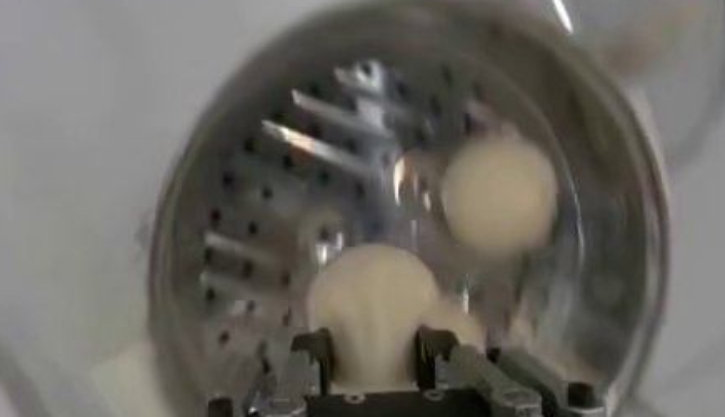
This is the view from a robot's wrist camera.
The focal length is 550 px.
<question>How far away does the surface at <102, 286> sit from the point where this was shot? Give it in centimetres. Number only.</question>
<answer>45.5</answer>
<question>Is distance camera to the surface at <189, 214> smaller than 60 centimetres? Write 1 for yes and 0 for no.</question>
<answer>1</answer>
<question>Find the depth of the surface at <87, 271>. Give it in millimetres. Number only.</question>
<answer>450</answer>
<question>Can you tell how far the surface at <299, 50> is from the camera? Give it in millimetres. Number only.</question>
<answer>301</answer>
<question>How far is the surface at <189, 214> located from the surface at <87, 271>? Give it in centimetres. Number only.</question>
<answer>21.0</answer>
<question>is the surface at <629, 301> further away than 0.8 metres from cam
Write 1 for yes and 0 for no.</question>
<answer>0</answer>
